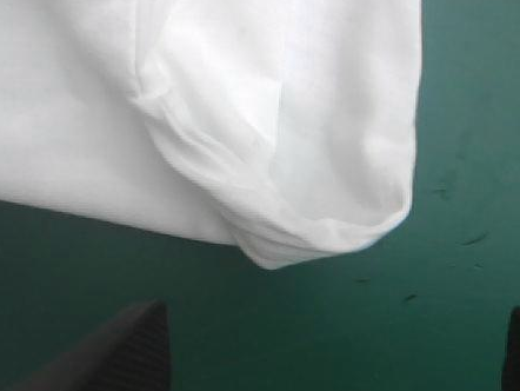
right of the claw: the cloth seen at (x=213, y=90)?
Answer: No.
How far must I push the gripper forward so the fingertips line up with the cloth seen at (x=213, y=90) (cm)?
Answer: Around 6.6 centimeters.
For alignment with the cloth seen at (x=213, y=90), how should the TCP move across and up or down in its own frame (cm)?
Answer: Left 3.6 centimeters and up 4.1 centimeters.
